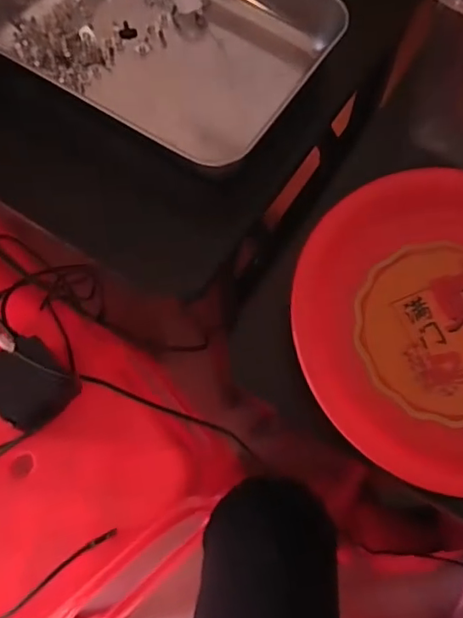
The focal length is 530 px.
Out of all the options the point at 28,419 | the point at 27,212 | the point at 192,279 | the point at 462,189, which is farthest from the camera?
the point at 28,419

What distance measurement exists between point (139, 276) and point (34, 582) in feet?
1.166

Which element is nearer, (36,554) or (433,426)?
(433,426)

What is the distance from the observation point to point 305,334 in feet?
1.150

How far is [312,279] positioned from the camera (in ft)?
1.196

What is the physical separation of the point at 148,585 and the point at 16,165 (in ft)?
2.379

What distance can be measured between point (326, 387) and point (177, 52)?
32.4 centimetres

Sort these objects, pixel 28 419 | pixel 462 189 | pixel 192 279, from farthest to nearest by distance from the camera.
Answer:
pixel 28 419 > pixel 192 279 > pixel 462 189

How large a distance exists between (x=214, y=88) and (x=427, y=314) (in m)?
0.271

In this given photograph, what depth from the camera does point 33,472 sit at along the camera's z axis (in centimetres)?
61.9

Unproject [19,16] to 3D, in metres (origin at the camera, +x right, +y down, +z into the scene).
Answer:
(-0.172, -0.241, 0.461)

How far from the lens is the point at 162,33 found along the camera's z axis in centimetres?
46.8

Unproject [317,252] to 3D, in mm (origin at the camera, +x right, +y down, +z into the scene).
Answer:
(62, -40, 371)

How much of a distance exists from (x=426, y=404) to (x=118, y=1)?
431 mm

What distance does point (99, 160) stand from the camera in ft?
1.493

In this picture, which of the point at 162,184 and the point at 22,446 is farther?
the point at 22,446

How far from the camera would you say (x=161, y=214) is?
474 millimetres

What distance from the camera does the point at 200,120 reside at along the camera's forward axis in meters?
0.464

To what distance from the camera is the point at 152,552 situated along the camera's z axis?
0.891 metres

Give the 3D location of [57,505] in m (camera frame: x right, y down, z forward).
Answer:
(-0.187, 0.215, 0.612)

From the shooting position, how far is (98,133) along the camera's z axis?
0.449 meters

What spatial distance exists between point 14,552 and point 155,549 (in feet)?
1.122

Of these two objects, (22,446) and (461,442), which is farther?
(22,446)
